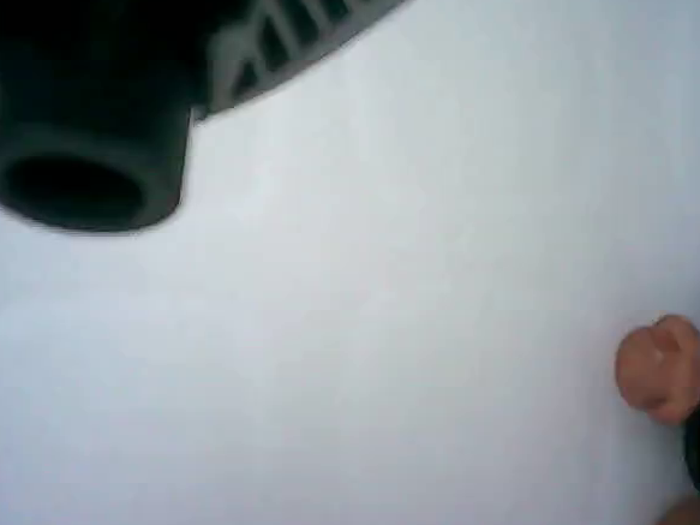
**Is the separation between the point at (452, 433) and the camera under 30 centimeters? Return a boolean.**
true

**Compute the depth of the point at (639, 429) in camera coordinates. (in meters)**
around 0.241 meters

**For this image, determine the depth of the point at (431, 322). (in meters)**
around 0.238 meters

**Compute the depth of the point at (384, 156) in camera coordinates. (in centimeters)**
around 23.7 centimeters

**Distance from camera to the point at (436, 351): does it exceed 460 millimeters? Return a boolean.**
false

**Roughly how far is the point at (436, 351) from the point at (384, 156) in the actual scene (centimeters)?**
around 8.9 centimeters

